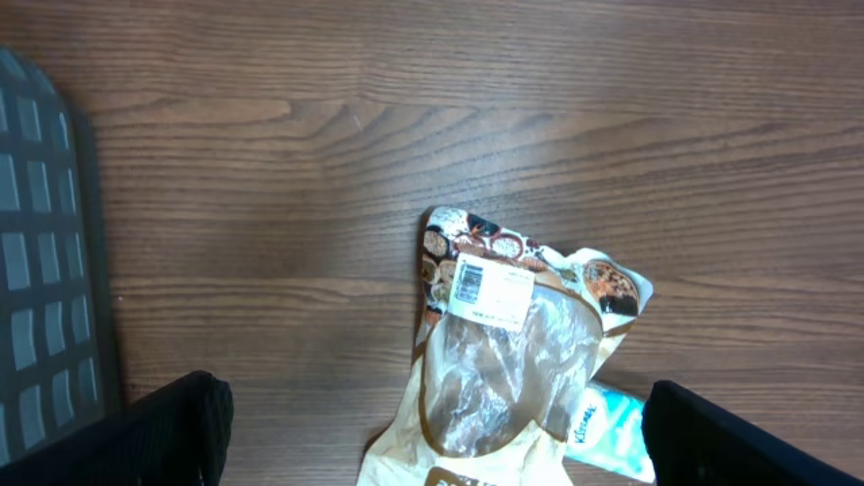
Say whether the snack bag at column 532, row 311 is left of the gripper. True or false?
false
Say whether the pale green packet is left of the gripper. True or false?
false
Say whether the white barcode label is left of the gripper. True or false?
false
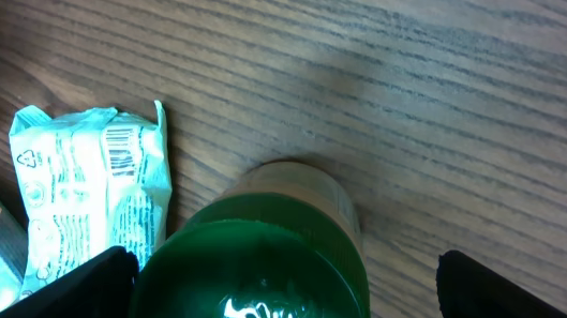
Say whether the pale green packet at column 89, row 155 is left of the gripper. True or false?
true
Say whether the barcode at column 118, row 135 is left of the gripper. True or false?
true
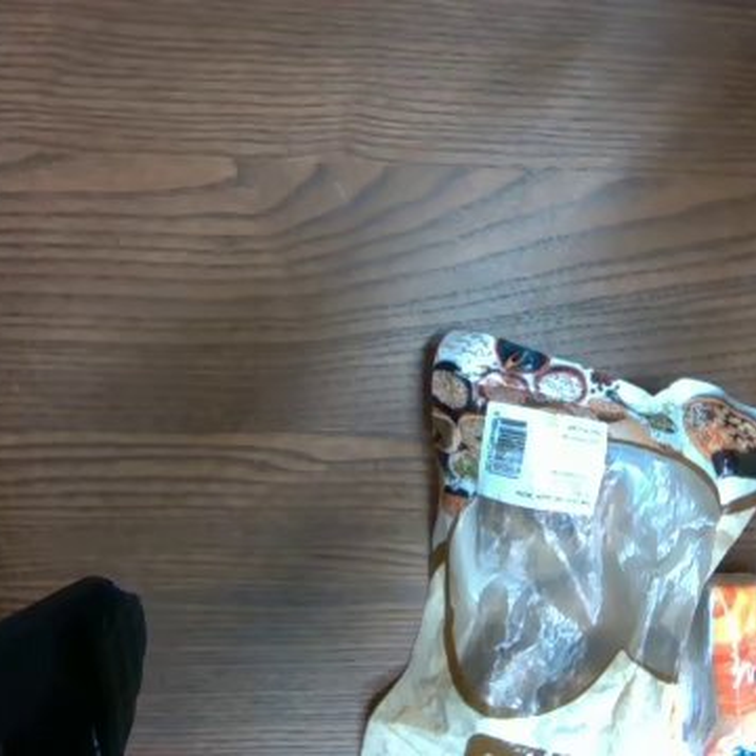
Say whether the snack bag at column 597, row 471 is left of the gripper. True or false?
false
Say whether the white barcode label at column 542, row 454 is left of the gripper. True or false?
false
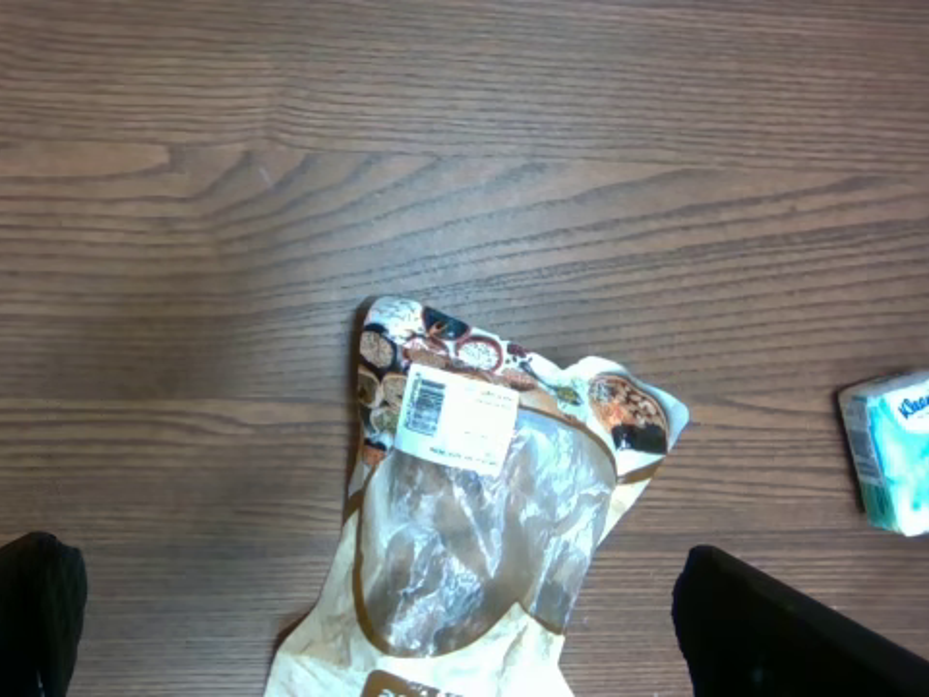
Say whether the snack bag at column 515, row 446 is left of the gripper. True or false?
false
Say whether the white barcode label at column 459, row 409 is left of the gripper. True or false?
false
